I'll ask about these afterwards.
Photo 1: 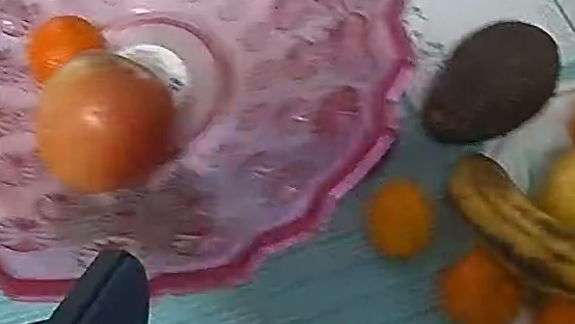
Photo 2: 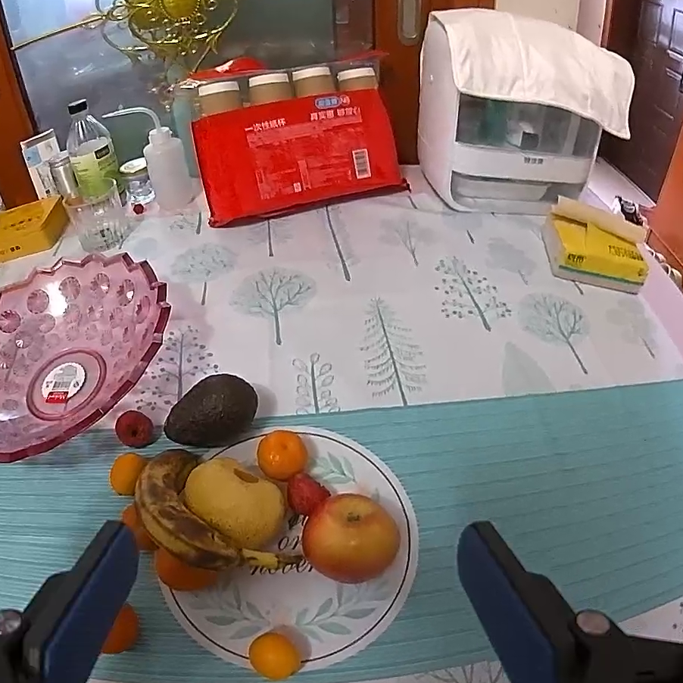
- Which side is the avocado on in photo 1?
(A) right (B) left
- A
